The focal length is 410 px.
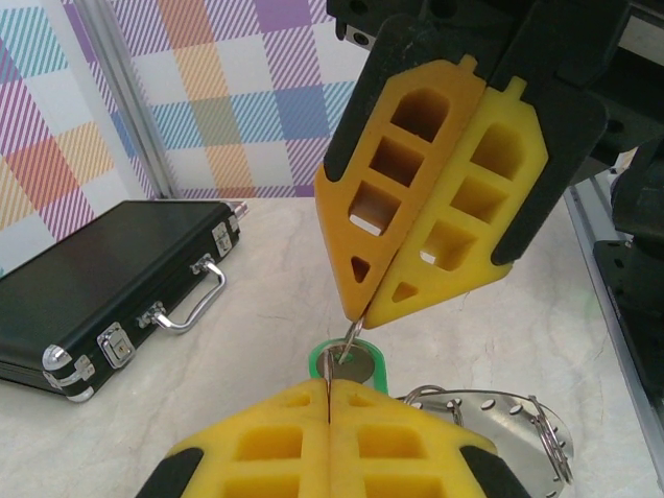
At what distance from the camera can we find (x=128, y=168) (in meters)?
0.796

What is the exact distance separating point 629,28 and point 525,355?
301mm

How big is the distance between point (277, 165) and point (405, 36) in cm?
70.7

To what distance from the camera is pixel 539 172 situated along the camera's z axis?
3.55 inches

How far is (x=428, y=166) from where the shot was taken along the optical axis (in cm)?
9.1

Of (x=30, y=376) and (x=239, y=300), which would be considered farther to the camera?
(x=239, y=300)

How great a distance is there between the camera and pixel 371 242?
0.316 ft

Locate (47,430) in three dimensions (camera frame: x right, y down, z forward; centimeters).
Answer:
(-25.0, 16.0, 35.3)

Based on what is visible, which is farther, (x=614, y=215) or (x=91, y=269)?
(x=91, y=269)

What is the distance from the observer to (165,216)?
551 millimetres

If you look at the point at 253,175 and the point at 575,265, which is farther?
the point at 253,175

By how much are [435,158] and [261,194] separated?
2.480 ft

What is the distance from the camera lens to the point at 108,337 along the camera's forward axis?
37.8 centimetres

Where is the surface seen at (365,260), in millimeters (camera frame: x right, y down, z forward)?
(8, 3, 97)

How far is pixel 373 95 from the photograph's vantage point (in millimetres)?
90

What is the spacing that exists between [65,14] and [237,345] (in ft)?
2.126

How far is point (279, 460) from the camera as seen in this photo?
0.061 meters
